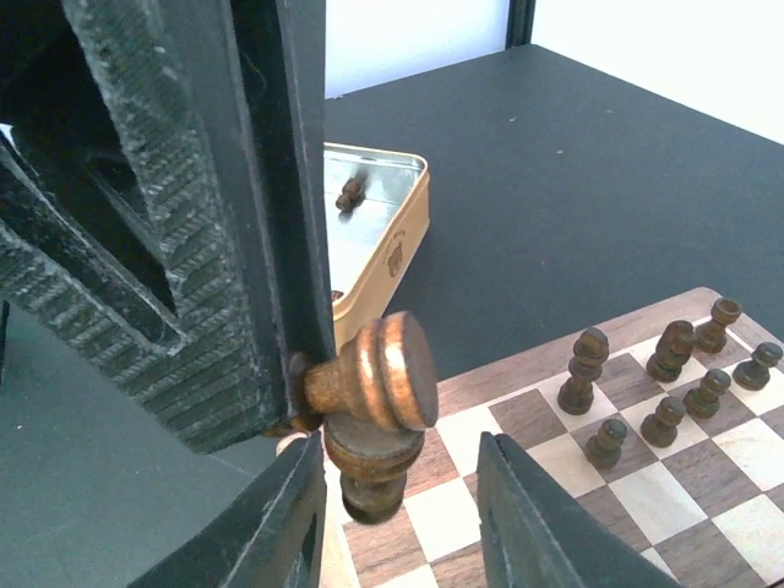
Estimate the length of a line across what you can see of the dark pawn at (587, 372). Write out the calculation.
Actual span ≈ 1.5 cm
Endpoints: (569, 366), (599, 376)
Span in pixels = √((599 − 569)² + (376 − 366)²) = 32 px
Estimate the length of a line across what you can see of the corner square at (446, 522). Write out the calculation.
Actual span ≈ 2.9 cm
Endpoints: (432, 487), (457, 548)
Span in pixels = √((457 − 432)² + (548 − 487)²) = 66 px
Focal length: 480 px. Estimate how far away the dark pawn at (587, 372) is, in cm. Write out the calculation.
Distance from the camera = focal length × actual span / span in pixels = 480 × 1.5 / 32 = 22.5 cm
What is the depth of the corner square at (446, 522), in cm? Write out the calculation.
Distance from the camera = focal length × actual span / span in pixels = 480 × 2.9 / 66 = 21.1 cm
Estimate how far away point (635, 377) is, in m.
0.264
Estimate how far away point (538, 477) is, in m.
0.072
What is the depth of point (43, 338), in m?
0.356
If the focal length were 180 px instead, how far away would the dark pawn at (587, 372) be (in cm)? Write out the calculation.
Distance from the camera = focal length × actual span / span in pixels = 180 × 1.5 / 32 = 8.4 cm
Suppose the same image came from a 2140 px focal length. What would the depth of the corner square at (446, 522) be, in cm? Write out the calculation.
Distance from the camera = focal length × actual span / span in pixels = 2140 × 2.9 / 66 = 94.0 cm
